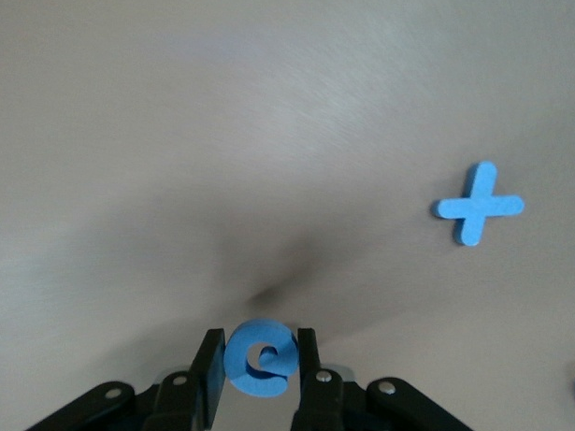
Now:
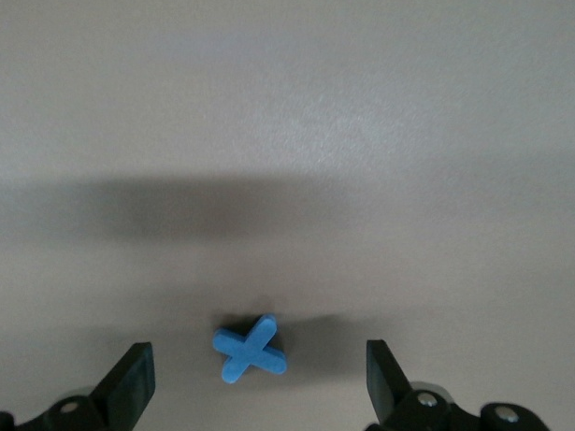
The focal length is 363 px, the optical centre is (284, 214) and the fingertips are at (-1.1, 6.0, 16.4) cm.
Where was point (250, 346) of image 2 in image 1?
[478, 198]
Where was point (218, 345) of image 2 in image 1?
[445, 211]
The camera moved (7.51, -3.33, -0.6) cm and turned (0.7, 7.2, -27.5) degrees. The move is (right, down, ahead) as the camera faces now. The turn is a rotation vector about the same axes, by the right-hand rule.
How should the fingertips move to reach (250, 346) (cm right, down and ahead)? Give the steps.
Match in image 1: (478, 198)
Lens distortion: small
Corrected for the turn = (478, 198) rotated by (-0.7, -7.2, 27.5) degrees = (410, 279)
Shift in x = 410 - 250 = 160 px
Pixels from centre = 410 - 284 = 126 px
Depth = (focal length * move right - pixels from centre * move ahead) / shift = (363 * 7.51 - 126 * (-0.6)) / 160 = (2726.13 - (-75.6)) / 160 = 2801.73 / 160 = 17.5 cm
Right of the camera = (x - centre x) * depth / focal length = (250 - 284) * 17.5 / 363 = -1.6 cm
Down from the camera = (y - centre y) * depth / focal length = (346 - 214) * 17.5 / 363 = 6.4 cm
From the fingertips = (right, down, depth) - fingertips = (-1.6, 6.4, 17.5) - (-1.1, 6.0, 16.4) = (-0.5, 0.4, 1.1) cm
Between the fingers? maybe
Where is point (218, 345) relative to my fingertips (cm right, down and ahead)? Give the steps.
Match in image 1: (445, 211)
Lens distortion: small
Corrected for the turn = (445, 211) rotated by (-0.7, -7.2, 27.5) degrees = (378, 276)
Shift in x = 378 - 218 = 160 px
Pixels from centre = 378 - 284 = 94 px
Depth = (focal length * move right - pixels from centre * move ahead) / shift = (363 * 7.51 - 94 * (-0.6)) / 160 = (2726.13 - (-56.4)) / 160 = 2782.53 / 160 = 17.4 cm
Right of the camera = (x - centre x) * depth / focal length = (218 - 284) * 17.4 / 363 = -3.2 cm
Down from the camera = (y - centre y) * depth / focal length = (345 - 214) * 17.4 / 363 = 6.3 cm
From the fingertips = (right, down, depth) - fingertips = (-3.2, 6.3, 17.4) - (-1.1, 6.0, 16.4) = (-2.1, 0.3, 1.0) cm
Between the fingers? maybe
